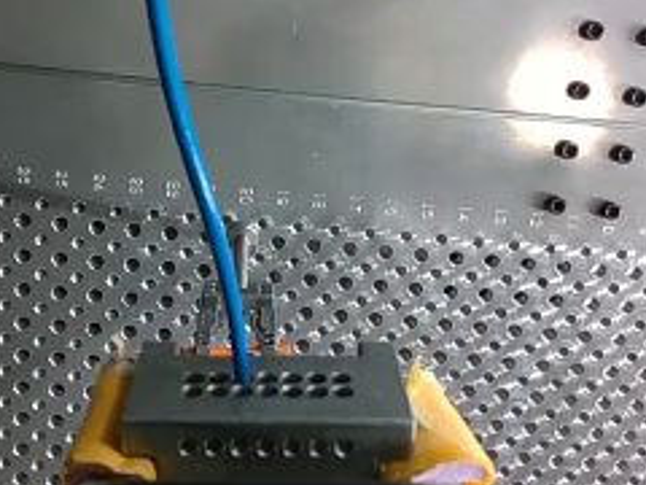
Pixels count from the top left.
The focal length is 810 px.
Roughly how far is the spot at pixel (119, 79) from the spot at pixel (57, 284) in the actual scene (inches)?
4.6
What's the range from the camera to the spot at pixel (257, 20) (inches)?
16.4
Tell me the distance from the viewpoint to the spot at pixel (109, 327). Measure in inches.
17.8
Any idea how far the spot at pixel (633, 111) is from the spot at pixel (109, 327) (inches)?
12.1
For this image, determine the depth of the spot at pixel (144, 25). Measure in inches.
16.2
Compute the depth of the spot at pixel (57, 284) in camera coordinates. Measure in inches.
17.4
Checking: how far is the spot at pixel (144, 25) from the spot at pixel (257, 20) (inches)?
2.3
